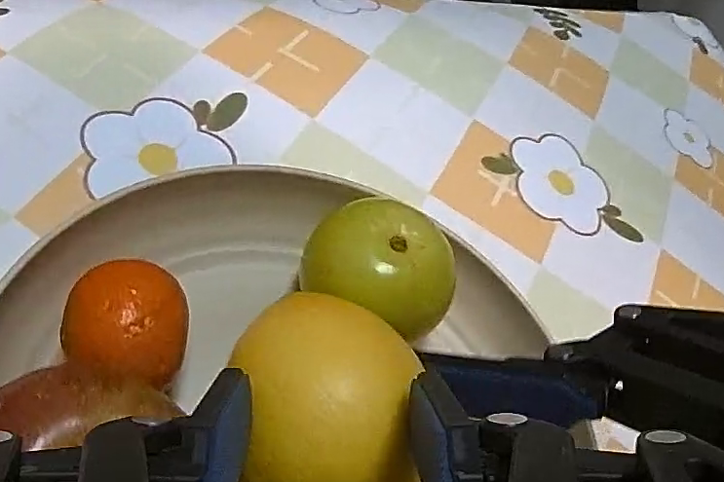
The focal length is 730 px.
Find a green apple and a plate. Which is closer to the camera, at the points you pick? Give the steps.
Green apple: at (376, 254), depth ~ 21.2 cm
Plate: at (230, 232), depth ~ 23.3 cm
Comparison: 21.2 < 23.3
Answer: green apple
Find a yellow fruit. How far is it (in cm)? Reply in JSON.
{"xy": [327, 368], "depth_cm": 15.5}
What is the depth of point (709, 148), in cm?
39.2
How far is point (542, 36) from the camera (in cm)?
39.5
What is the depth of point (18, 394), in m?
0.141
